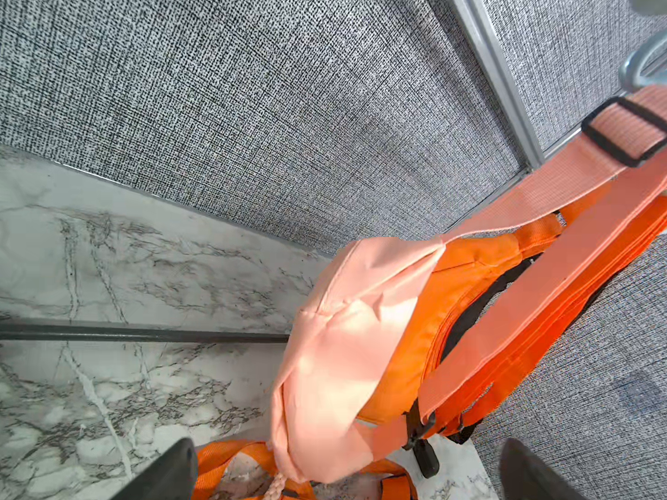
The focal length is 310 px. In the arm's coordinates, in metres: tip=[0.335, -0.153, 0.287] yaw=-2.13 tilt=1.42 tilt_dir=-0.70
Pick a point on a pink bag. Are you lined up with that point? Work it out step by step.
Pink bag: at (349, 323)
Spot straight below the gripper: below the image
Error right in the image ≈ 0.054 m
Error up in the image ≈ 0.121 m
Image right, in the arm's axes = (cos(yaw), sin(yaw)) = (cos(-2.13), sin(-2.13)) = (-0.531, -0.848)
Image up, in the arm's axes = (-sin(yaw), cos(yaw)) = (0.848, -0.531)
Move = error right × image right + error up × image up = 0.054 × (-0.531, -0.848) + 0.121 × (0.848, -0.531) = (0.074, -0.110) m
New position = tip + move = (0.335, -0.153) + (0.074, -0.110) = (0.409, -0.263) m
Distance to move = √(0.074² + (-0.110)²) = 0.133 m
Lined up (within 0.02 m)? 0.133 ≥ 0.02, so no
